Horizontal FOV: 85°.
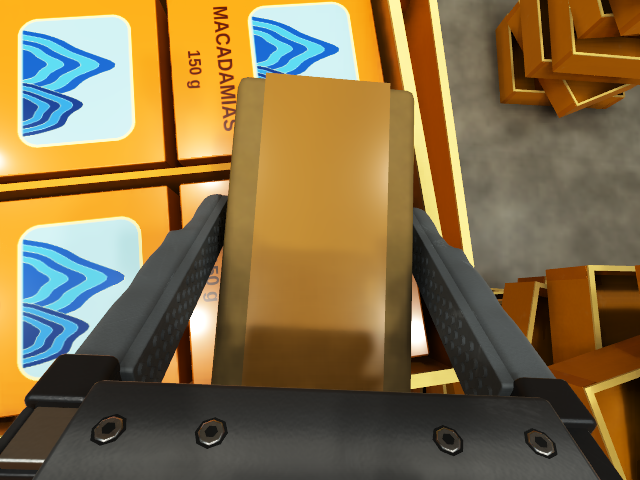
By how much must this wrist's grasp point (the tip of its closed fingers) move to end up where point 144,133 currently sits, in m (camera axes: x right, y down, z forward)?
(-0.099, -0.050, 0.033)

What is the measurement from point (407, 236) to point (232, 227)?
0.063 metres

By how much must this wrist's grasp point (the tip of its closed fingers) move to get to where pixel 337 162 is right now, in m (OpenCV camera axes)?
(0.008, -0.018, -0.038)

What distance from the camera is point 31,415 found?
62 mm

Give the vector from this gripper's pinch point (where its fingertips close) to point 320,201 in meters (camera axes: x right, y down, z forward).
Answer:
(0.002, -0.003, -0.041)

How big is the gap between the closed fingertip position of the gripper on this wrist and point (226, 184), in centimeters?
6.4

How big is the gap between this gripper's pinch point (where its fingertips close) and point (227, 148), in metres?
0.075

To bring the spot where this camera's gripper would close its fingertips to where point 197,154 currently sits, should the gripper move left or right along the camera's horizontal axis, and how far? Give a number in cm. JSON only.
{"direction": "left", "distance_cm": 6.9}

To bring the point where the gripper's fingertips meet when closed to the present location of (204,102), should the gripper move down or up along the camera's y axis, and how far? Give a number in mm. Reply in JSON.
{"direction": "up", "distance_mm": 70}

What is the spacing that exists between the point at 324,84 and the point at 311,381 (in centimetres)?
10.9

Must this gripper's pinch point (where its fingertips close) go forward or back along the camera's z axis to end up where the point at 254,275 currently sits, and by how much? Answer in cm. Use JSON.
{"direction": "back", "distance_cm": 4.6}

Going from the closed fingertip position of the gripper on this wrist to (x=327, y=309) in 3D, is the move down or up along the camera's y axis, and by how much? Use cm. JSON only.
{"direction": "down", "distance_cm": 3.5}

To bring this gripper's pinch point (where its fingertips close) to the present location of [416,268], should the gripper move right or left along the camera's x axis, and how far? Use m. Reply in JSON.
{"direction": "right", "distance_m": 0.041}

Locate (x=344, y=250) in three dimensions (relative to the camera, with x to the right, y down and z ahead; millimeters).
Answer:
(9, 4, 125)

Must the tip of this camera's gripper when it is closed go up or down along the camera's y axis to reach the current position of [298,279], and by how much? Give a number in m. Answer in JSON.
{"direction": "down", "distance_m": 0.025}

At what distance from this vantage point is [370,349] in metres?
0.121

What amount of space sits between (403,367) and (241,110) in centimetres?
11.0

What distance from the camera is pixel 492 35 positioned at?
1251 mm

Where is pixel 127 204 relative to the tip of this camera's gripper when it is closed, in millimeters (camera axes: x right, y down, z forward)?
(-105, -9, 26)

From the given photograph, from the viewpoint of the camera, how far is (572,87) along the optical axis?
114.9 centimetres
